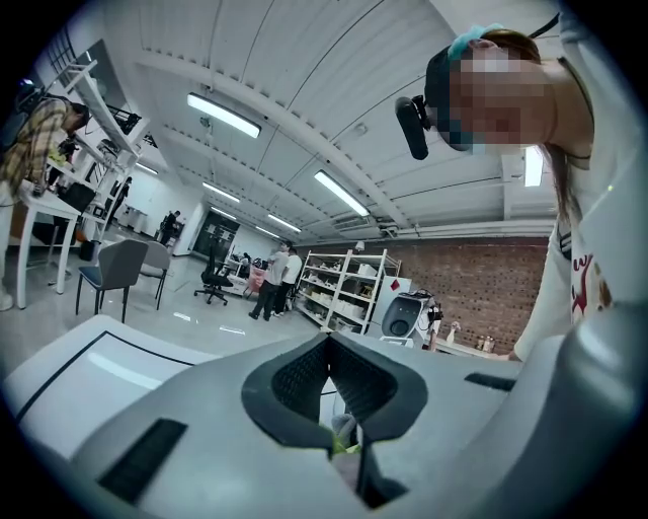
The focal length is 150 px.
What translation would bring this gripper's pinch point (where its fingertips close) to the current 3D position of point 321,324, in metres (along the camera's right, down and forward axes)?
(-0.119, 1.565, 3.417)

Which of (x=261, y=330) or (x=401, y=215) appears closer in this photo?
(x=261, y=330)

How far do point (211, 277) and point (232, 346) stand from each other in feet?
4.83

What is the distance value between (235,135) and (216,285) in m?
2.86

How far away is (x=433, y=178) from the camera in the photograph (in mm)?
1889

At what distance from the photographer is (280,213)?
539.3 centimetres

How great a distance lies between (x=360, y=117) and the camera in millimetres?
1428

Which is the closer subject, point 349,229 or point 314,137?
point 314,137

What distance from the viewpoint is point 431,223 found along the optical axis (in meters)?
2.93

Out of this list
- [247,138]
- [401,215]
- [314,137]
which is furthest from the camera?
[401,215]

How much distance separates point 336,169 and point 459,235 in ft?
8.32

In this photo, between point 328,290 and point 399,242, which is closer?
point 399,242

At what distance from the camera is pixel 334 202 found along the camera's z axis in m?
3.62

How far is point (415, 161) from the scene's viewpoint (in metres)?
1.76

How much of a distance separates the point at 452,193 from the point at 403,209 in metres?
1.05

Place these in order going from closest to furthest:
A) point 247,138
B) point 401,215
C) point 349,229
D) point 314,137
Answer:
point 314,137
point 247,138
point 401,215
point 349,229

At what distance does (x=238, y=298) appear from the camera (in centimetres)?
338.2

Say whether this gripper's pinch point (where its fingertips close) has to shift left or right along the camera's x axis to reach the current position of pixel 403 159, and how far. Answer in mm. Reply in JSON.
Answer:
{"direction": "right", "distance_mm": 1088}

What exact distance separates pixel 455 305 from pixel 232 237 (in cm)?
661.9

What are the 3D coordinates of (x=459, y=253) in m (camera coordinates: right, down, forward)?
(2.430, -0.075, 2.284)

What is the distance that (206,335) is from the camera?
1.45 m

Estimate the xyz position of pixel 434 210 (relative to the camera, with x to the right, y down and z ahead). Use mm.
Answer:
(2087, -917, 2514)

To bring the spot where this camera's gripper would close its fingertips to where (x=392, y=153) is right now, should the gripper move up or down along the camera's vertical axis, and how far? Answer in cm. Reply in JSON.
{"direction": "up", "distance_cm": 151.4}

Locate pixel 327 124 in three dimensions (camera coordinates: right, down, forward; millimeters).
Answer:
(19, -1790, 1663)

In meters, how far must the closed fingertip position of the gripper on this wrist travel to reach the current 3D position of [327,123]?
2.40

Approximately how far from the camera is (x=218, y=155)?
8.903 ft

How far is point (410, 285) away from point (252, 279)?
377.0 centimetres
